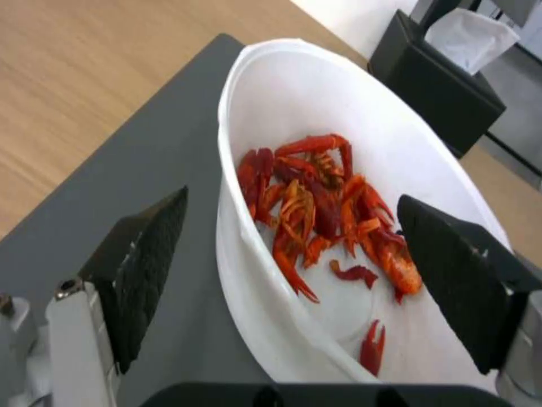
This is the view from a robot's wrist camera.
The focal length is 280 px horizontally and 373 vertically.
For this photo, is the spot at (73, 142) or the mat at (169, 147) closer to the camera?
The spot at (73, 142).
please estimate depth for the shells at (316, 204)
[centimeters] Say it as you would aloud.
Twenty-four centimetres.
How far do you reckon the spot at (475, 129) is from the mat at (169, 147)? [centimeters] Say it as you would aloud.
Fifty-two centimetres.
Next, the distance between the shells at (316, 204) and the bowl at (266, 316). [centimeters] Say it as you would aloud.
Eleven centimetres.
